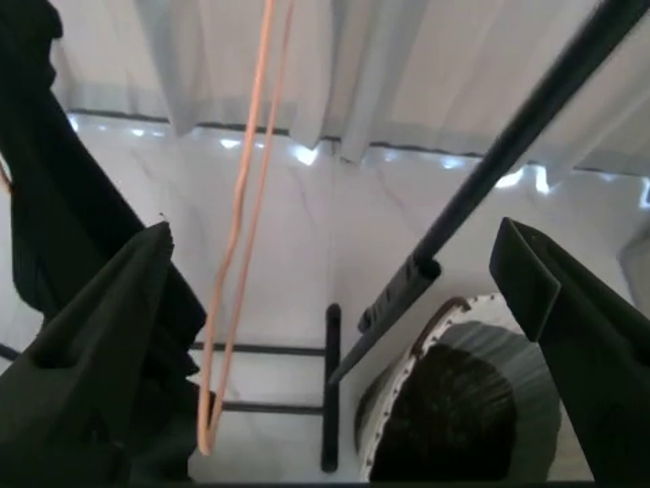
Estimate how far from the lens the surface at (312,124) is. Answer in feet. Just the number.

4.3

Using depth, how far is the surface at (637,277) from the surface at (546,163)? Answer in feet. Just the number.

1.4

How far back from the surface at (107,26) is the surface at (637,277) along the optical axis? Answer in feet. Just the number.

0.8

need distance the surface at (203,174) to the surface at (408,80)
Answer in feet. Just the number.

2.1

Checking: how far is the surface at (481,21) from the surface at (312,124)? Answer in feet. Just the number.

1.7

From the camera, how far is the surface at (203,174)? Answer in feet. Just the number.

4.4

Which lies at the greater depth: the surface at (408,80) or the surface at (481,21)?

surface at (408,80)

